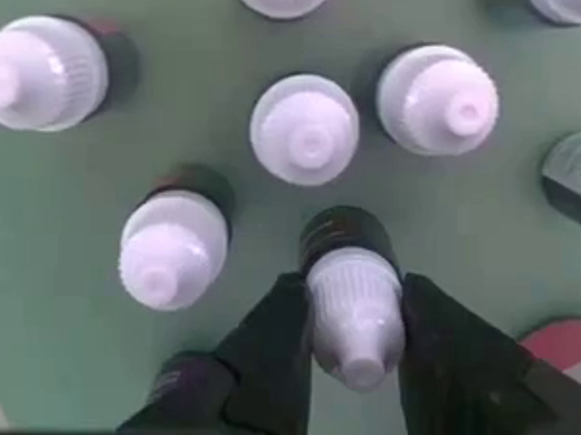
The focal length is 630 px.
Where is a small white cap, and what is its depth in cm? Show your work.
Location: (37, 74)
Endpoints: (38, 18), (38, 129)
Size in the image = 129 - 18 = 111 px
Actual size ≈ 1.7 cm
Depth = focal length * actual size / size in the image = 630 * 1.7 / 111 = 9.6 cm
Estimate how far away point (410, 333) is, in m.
0.096
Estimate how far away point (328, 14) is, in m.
0.127
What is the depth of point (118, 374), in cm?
14.7
